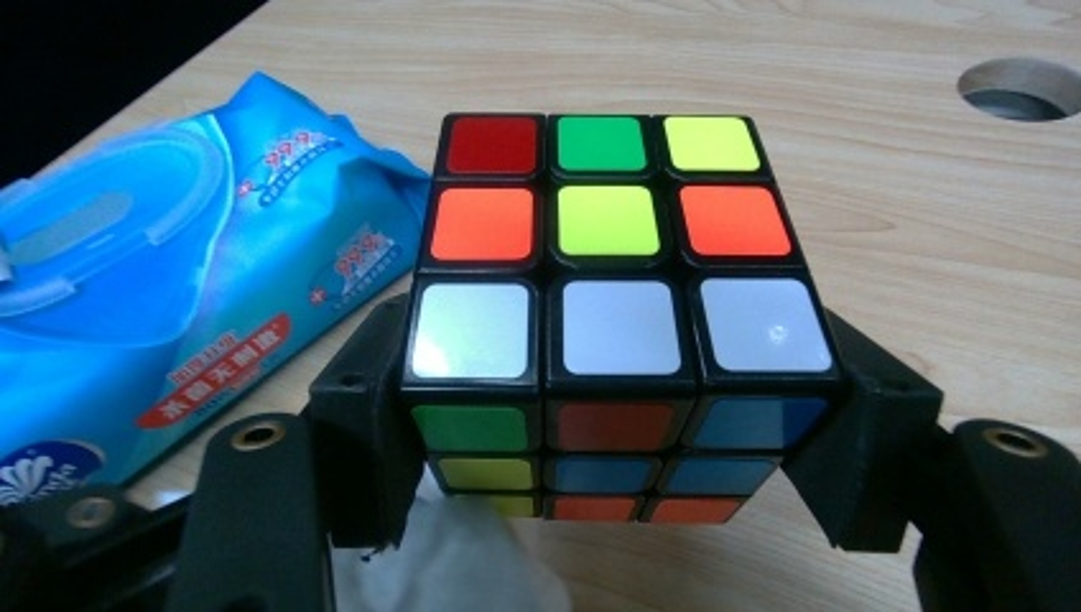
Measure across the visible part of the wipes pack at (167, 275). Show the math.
Real span ≈ 12.1 cm
Opposite edges: (78, 158), (251, 386)
Span in pixels = √((251 - 78)² + (386 - 158)²) = 286 px
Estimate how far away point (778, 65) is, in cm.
29.8
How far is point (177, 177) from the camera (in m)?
0.216
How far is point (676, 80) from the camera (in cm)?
30.7
